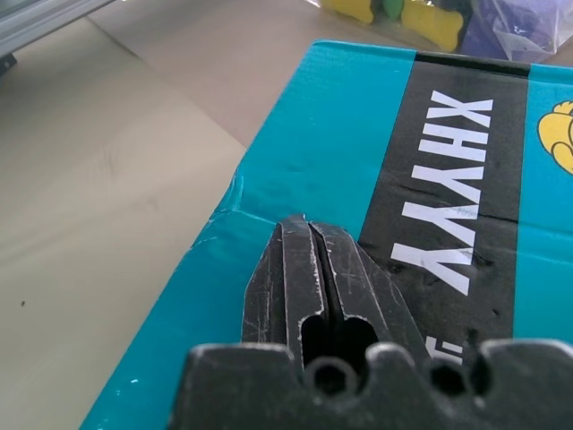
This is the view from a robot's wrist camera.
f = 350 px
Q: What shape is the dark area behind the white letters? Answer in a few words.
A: a long straight band
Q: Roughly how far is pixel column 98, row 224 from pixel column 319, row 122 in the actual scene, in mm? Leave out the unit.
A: 165
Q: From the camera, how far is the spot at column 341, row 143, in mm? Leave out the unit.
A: 130
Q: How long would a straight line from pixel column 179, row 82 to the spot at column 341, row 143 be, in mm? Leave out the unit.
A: 232
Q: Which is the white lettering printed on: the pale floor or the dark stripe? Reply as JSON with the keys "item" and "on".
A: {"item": "white lettering", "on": "dark stripe"}
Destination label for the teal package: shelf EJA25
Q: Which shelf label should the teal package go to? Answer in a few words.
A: shelf EJA25
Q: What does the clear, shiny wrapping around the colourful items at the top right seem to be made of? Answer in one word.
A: plastic
